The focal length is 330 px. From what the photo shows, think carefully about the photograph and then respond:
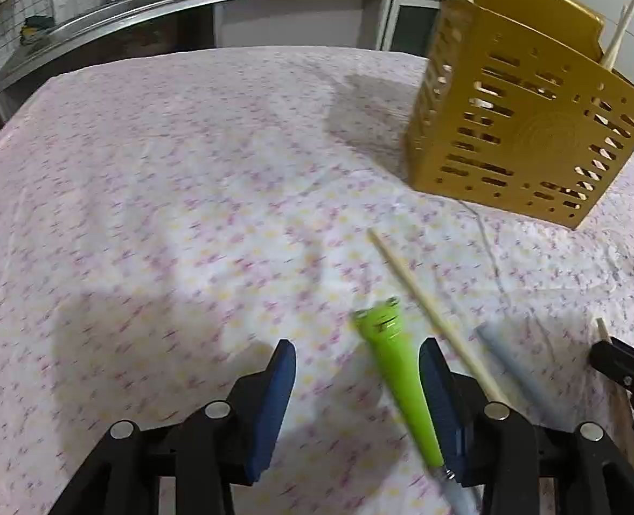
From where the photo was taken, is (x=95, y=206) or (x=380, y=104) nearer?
(x=95, y=206)

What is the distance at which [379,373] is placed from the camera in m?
0.14

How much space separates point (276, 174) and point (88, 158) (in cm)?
16.2

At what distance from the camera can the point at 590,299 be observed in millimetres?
173

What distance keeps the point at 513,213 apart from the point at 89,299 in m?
0.28

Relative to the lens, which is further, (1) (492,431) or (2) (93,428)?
(2) (93,428)

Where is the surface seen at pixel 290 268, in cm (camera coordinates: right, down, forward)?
(-1.4, 0.5, 17.0)

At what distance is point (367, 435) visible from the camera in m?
0.13

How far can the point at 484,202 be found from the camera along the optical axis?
213mm

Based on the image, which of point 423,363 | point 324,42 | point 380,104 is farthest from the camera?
point 324,42

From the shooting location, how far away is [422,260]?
17.9cm

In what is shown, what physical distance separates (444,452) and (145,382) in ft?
0.41

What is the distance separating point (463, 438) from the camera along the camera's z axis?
0.215 ft

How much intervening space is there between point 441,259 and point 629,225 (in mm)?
249

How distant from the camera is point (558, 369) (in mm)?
144

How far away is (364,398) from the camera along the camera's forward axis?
135 millimetres

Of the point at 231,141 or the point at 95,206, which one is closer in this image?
the point at 95,206

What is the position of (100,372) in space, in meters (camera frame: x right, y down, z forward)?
(-0.106, 0.053, 0.129)

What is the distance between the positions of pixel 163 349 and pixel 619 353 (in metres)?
0.24

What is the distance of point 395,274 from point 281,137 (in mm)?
131

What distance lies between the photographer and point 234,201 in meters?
0.19

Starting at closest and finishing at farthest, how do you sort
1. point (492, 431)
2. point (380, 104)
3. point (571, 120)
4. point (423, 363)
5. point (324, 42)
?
point (492, 431) → point (423, 363) → point (571, 120) → point (380, 104) → point (324, 42)

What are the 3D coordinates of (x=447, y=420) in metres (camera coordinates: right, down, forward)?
(0.034, 0.044, 0.077)
